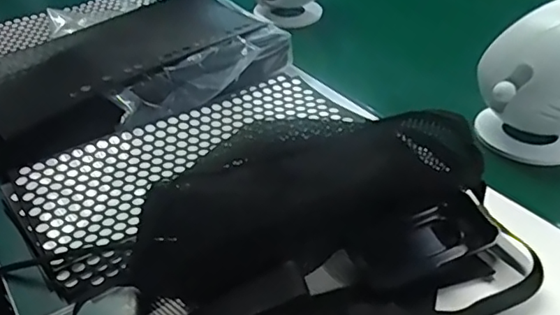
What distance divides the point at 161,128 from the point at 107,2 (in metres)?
0.37

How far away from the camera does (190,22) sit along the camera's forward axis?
656 millimetres

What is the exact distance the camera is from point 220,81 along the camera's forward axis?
1.848 ft

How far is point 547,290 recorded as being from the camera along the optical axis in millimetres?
392

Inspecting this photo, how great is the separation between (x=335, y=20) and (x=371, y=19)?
0.154ft

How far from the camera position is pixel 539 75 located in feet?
1.55

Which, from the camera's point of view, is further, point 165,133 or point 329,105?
point 329,105

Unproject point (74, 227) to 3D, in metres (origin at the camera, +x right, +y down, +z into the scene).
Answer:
(-0.169, 0.057, 0.414)

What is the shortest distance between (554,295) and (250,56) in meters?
0.35

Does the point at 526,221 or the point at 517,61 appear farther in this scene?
the point at 517,61

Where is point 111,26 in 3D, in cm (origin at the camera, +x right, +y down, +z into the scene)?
(-19.2, -14.9, 59.7)

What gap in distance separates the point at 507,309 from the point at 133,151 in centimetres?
32.8

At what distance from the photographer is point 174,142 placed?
0.51m

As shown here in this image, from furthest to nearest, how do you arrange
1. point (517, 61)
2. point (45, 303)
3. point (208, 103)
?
point (208, 103), point (517, 61), point (45, 303)

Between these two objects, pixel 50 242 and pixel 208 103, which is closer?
pixel 50 242

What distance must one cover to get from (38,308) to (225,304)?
0.15 metres

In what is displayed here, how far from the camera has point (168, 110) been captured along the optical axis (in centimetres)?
53.6

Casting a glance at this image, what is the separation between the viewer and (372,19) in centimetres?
77.7

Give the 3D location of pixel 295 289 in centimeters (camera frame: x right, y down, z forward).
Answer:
(0.8, 7.9, 32.2)

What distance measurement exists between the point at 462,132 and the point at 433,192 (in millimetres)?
48

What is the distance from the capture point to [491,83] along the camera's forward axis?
50.2 cm

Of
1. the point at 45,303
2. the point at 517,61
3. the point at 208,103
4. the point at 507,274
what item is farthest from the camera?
the point at 208,103

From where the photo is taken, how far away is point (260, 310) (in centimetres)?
32.1
